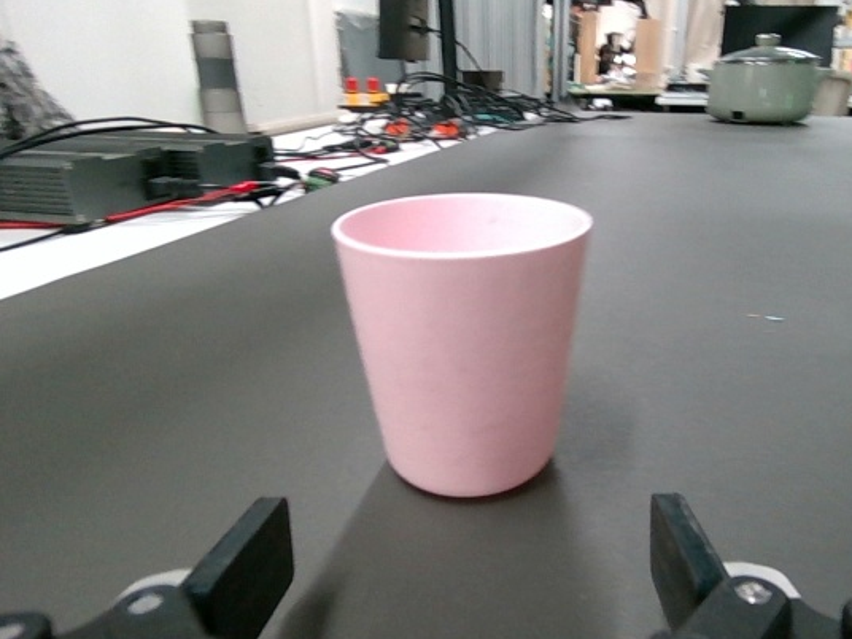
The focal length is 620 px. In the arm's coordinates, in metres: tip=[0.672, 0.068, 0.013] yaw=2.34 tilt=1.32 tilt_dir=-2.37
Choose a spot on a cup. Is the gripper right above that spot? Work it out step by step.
Cup: pixel (460, 340)
Spot straight below the gripper: (476, 559)
Offset right in the picture ≈ -0.002 m
Offset up in the picture ≈ 0.015 m
Picture right, in the arm's axes = (cos(yaw), sin(yaw)) = (cos(2.34), sin(2.34)) = (-0.696, 0.718)
Picture up, in the arm's axes = (-sin(yaw), cos(yaw)) = (-0.718, -0.696)
Move = offset right × picture right + offset up × picture up = -0.002 × (-0.696, 0.718) + 0.015 × (-0.718, -0.696) = (-0.009, -0.012) m
New position = tip + move = (0.672, 0.068) + (-0.009, -0.012) = (0.663, 0.056) m
Length of the move = √((-0.009)² + (-0.012)²) = 0.015 m
Lined up (within 0.02 m)? 0.015 < 0.02, so yes
